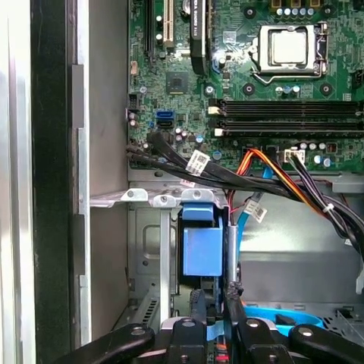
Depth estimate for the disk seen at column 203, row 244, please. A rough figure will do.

0.16 m

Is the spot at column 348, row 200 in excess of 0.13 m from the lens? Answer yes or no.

Yes

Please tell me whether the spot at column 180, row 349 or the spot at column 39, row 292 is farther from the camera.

The spot at column 39, row 292

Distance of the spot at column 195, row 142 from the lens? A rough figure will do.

0.30 m

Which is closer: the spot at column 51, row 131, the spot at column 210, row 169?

The spot at column 51, row 131

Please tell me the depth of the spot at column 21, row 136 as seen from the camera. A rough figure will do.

0.34 m

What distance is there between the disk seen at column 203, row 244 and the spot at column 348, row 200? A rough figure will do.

0.21 m

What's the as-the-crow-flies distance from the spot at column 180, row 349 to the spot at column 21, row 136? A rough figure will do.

0.32 m

